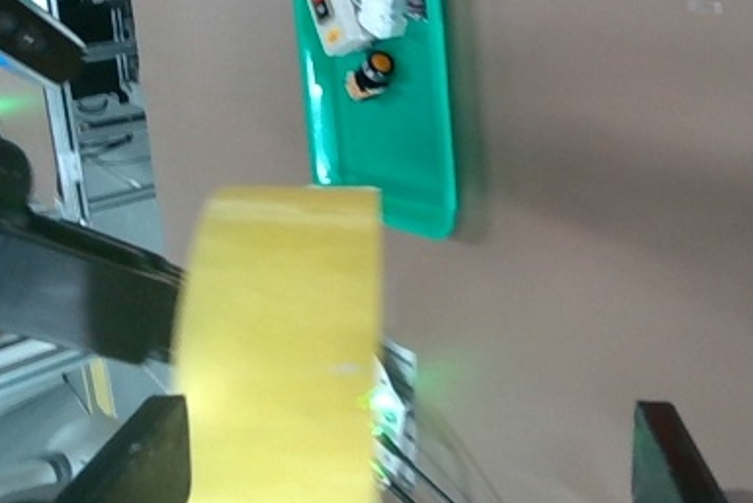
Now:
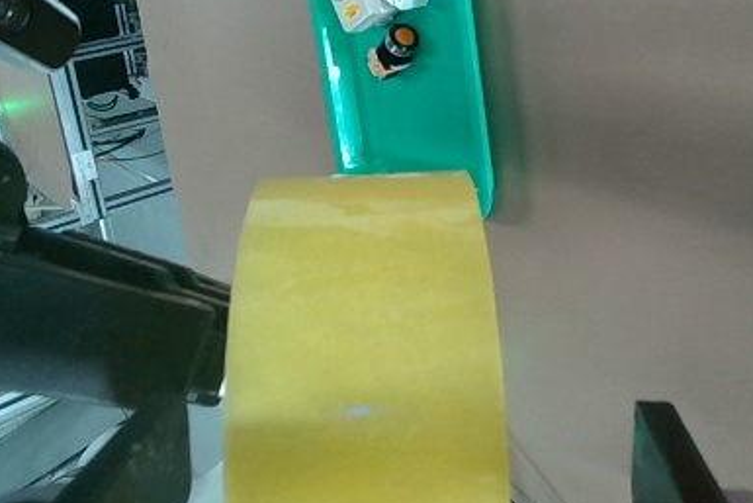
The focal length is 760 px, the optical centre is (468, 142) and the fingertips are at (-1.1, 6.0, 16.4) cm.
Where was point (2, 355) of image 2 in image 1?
[10, 310]
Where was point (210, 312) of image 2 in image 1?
[175, 288]
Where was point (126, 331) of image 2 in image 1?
[106, 299]
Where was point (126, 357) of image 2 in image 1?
[104, 319]
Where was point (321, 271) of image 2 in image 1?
[265, 268]
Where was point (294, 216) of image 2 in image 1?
[242, 221]
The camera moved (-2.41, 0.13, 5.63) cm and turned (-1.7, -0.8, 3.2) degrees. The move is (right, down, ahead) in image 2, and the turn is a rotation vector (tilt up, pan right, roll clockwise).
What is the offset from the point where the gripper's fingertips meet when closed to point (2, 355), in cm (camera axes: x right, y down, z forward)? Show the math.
In image 1: (10, 310)
Lens distortion: small
Corrected for the turn = (10, 310) rotated by (1.7, 0.8, -3.2) degrees = (37, 310)
Shift in y = 310 - 355 = -45 px
Pixels from centre = 310 - 142 = 168 px
Depth = (focal length * move down - pixels from centre * move ahead) / shift = (760 * 0.13 - 168 * 5.63) / (-45) = (98.8 - 945.84) / (-45) = -847.04 / (-45) = 18.8 cm
Right of the camera: about -11.7 cm
Down from the camera: about 5.3 cm
Offset = (right, down, depth) - fingertips = (-11.7, 5.3, 18.8) - (-1.1, 6.0, 16.4) = (-10.6, -0.7, 2.4) cm
If I closed now, would that point be between the fingertips? no
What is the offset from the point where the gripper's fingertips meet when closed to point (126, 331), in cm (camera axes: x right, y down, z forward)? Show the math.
In image 1: (106, 299)
Lens distortion: small
Corrected for the turn = (106, 299) rotated by (1.7, 0.8, -3.2) degrees = (130, 294)
Shift in y = 294 - 331 = -37 px
Pixels from centre = 294 - 142 = 152 px
Depth = (focal length * move down - pixels from centre * move ahead) / shift = (760 * 0.13 - 152 * 5.63) / (-37) = (98.8 - 855.76) / (-37) = -756.96 / (-37) = 20.5 cm
Right of the camera = (x - centre x) * depth / focal length = (126 - 468) * 20.5 / 760 = -9.2 cm
Down from the camera = (y - centre y) * depth / focal length = (331 - 142) * 20.5 / 760 = 5.1 cm
Offset = (right, down, depth) - fingertips = (-9.2, 5.1, 20.5) - (-1.1, 6.0, 16.4) = (-8.1, -0.9, 4.1) cm
If I closed now, would that point be between the fingertips? no
